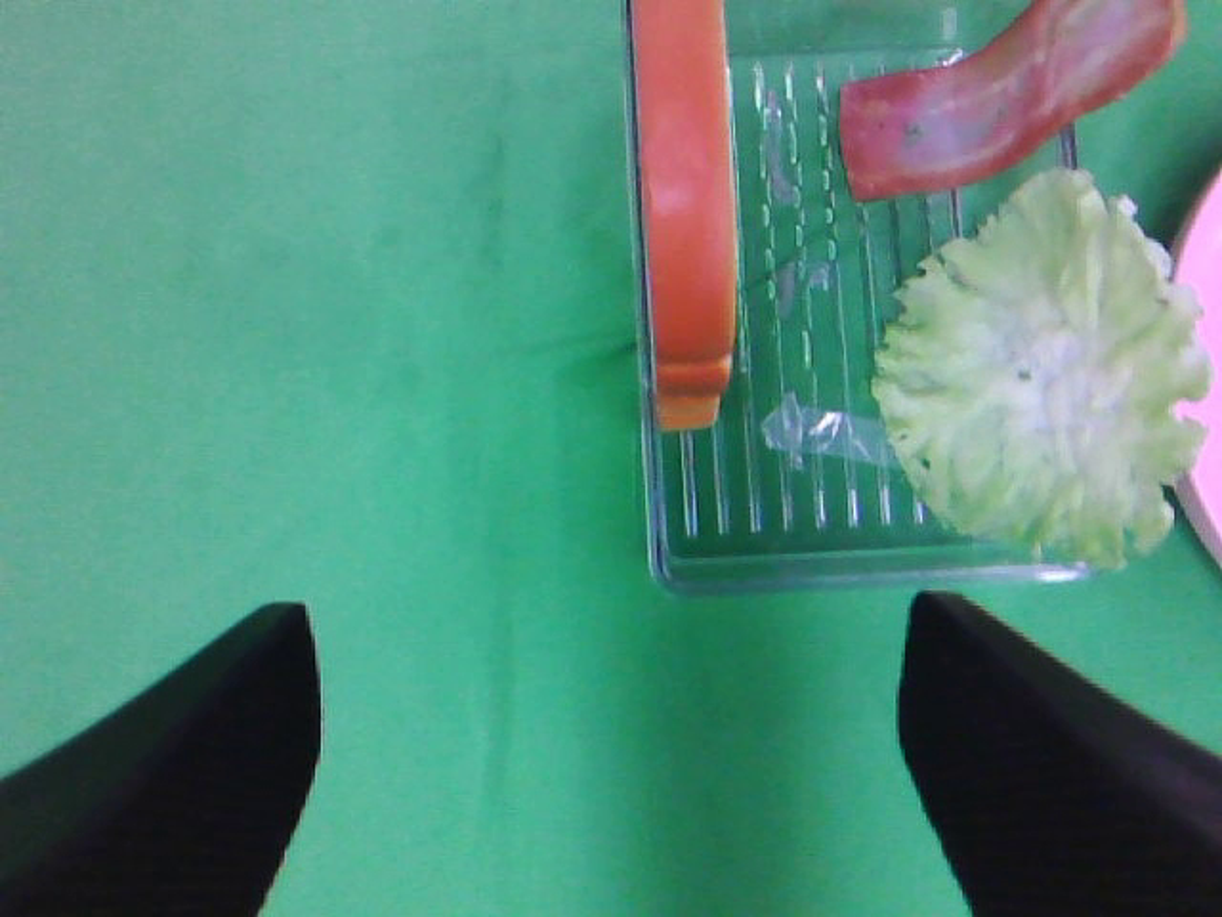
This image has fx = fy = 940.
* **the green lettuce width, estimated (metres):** 0.10
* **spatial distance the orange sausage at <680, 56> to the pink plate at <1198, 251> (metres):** 0.20
